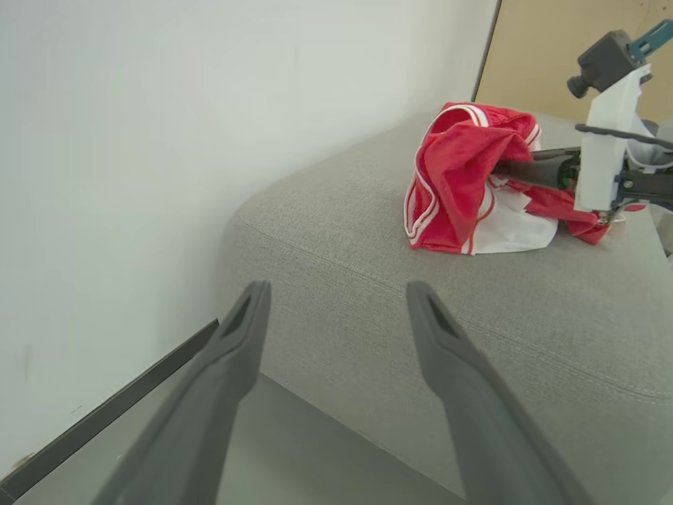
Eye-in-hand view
3D distance between the seat at (458,301) and the surface at (12,391):
51.0 cm
proximity winner the surface at (87,203) vs the wooden panel at (549,48):
the surface at (87,203)
range to the seat at (458,301):
31.0 cm
depth at the surface at (347,468):
48.8 cm
farther from camera (the surface at (12,391) vs the surface at (493,306)):
the surface at (12,391)
more remote of the surface at (66,259) and the surface at (513,317):
the surface at (66,259)
camera-to-surface at (258,97) distance:
54.1 cm
the wooden panel at (549,48) to the surface at (87,203) straight line:
154.0 cm
